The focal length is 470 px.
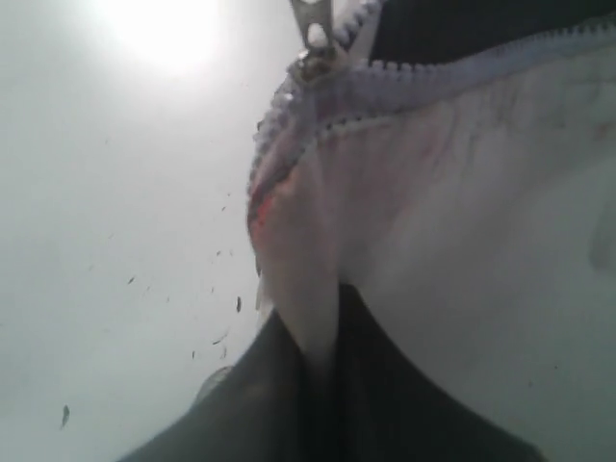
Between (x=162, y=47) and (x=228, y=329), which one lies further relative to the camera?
(x=162, y=47)

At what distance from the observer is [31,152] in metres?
0.368

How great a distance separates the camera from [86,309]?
0.292 meters

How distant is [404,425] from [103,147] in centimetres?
34.0

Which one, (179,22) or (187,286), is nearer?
(187,286)

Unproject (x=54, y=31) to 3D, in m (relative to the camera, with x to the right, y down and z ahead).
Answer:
(-0.229, -0.162, 0.434)

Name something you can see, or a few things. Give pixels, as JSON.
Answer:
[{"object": "zipper slider", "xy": [314, 61]}]

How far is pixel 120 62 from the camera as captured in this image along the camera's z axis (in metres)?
0.392

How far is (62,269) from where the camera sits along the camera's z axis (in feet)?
1.017

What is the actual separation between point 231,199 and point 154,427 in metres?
0.135

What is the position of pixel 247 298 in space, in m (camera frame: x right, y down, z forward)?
(-0.033, 0.050, 0.268)

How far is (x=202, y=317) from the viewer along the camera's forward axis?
27.0 centimetres

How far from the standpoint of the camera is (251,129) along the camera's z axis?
12.78 inches

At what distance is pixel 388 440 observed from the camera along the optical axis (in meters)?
0.060

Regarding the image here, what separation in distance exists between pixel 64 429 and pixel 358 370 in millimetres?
246

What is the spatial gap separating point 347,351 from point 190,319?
0.203m

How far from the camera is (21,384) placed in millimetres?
278
